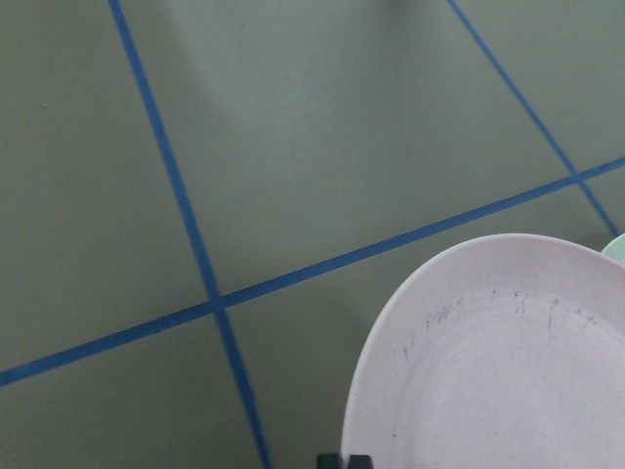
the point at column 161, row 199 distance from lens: 360 mm
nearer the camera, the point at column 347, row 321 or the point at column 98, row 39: The point at column 347, row 321
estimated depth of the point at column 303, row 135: 412 mm
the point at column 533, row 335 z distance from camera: 227 mm
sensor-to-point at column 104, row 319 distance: 313 mm
